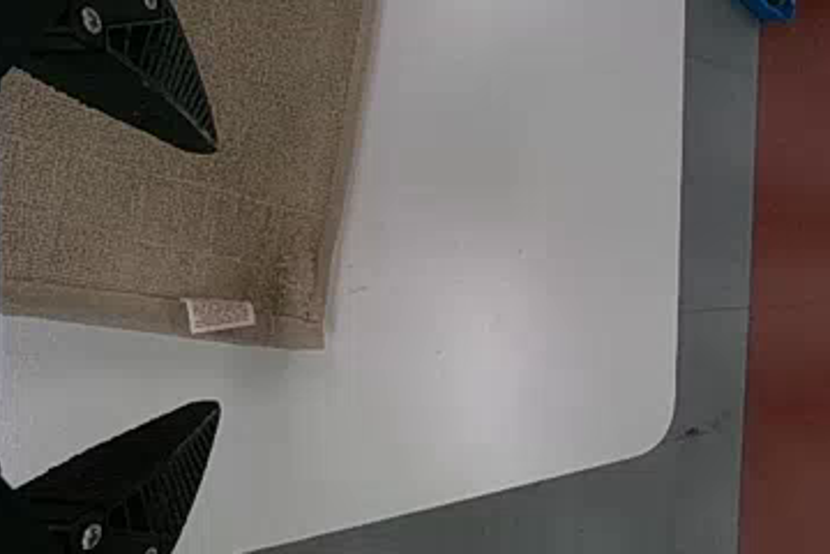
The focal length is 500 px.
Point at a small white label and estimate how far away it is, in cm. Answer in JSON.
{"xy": [222, 315], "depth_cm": 22.1}
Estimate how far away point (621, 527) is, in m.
1.574
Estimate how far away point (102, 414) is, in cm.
22.7
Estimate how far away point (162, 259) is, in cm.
23.1
